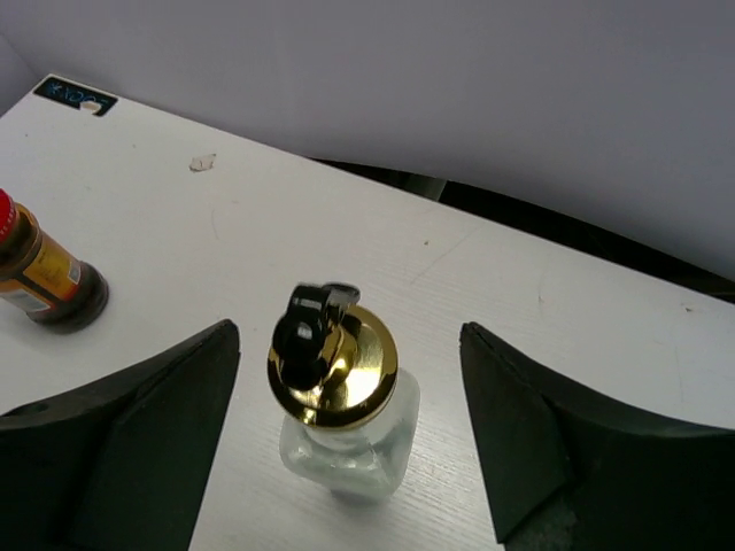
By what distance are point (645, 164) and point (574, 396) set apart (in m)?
0.376

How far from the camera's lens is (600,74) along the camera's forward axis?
33.4 cm

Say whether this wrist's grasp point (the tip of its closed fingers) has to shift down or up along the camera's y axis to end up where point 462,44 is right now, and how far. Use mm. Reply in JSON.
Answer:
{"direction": "up", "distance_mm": 208}

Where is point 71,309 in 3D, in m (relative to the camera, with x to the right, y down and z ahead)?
(-0.253, 0.023, 0.380)

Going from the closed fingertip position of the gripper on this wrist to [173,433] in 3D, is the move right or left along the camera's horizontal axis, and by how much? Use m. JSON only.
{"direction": "left", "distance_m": 0.036}

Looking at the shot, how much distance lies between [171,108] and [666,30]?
504 millimetres

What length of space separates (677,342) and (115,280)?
0.517 metres

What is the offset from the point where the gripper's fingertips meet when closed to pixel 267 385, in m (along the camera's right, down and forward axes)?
(-0.079, 0.070, 0.230)

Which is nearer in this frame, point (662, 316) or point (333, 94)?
point (662, 316)

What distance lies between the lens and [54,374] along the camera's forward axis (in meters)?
0.386

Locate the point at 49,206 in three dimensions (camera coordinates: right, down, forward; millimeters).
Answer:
(-337, -81, 471)

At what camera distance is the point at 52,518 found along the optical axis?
64 mm

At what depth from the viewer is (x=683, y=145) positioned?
13.85 inches

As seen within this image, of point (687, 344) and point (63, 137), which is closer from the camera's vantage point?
point (687, 344)

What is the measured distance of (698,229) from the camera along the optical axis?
410 mm

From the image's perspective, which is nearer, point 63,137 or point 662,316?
point 662,316

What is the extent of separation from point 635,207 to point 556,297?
0.118 m

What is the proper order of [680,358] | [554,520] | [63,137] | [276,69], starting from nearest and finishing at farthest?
1. [554,520]
2. [680,358]
3. [276,69]
4. [63,137]

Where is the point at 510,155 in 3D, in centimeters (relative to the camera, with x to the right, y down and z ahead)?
(13.9, -12.4, 43.7)

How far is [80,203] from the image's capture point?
1.545 feet

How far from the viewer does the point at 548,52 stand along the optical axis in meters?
0.335

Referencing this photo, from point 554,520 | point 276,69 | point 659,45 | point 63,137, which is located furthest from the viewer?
point 63,137

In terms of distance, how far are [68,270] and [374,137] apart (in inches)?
12.34

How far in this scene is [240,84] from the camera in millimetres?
478

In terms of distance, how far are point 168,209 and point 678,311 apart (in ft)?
1.649

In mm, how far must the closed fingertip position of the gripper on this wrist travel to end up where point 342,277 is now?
276

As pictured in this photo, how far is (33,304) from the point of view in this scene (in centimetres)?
35.6
